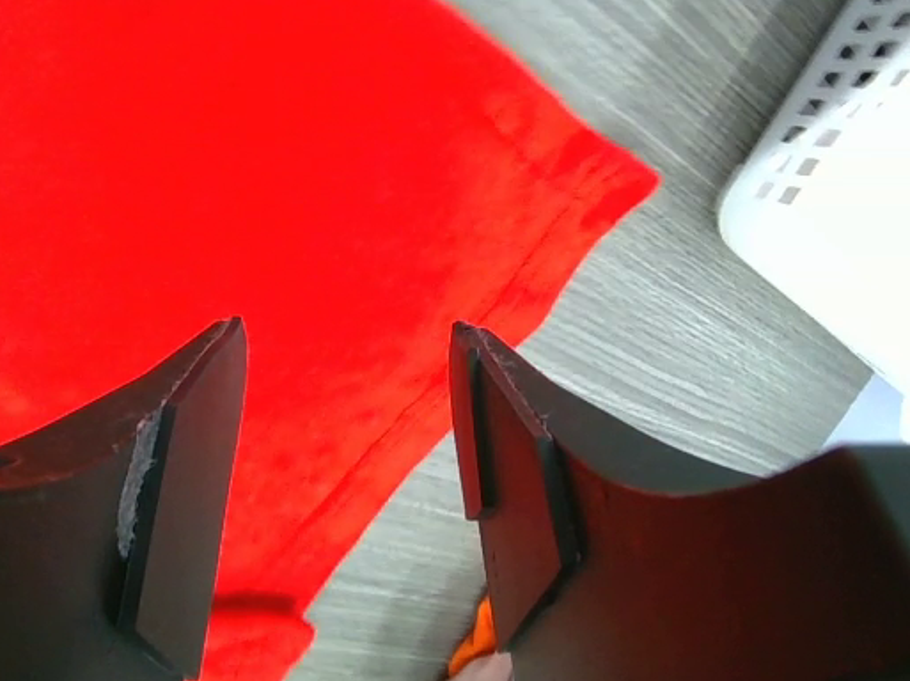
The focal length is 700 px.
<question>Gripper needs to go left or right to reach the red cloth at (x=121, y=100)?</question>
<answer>Left!</answer>
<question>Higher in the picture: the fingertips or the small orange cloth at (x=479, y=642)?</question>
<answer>In the picture, the fingertips appear higher than the small orange cloth at (x=479, y=642).</answer>
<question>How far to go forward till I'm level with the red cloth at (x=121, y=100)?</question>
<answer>5.5 cm in the pointing direction.</answer>
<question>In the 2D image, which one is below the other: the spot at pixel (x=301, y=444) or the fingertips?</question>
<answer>The spot at pixel (x=301, y=444) appears below the fingertips in the 2D image.</answer>
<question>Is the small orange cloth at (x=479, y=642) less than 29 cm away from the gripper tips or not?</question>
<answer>yes</answer>
